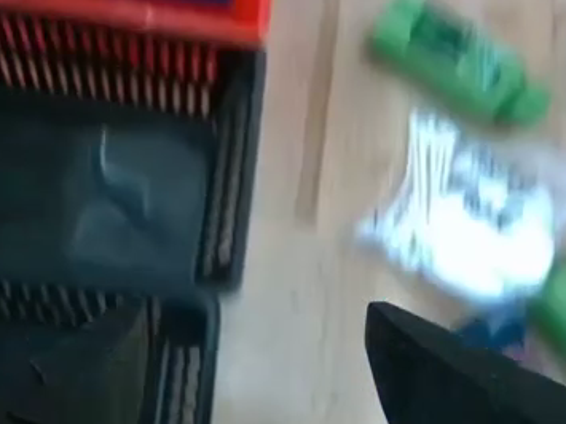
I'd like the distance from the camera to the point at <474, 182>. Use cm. 25.7 cm
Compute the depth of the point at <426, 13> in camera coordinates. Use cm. 28.5 cm
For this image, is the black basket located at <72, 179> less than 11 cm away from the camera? no
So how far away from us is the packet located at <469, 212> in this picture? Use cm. 24.8 cm
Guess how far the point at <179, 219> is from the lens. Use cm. 24.1 cm
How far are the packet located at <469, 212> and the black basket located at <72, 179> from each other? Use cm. 18.5 cm
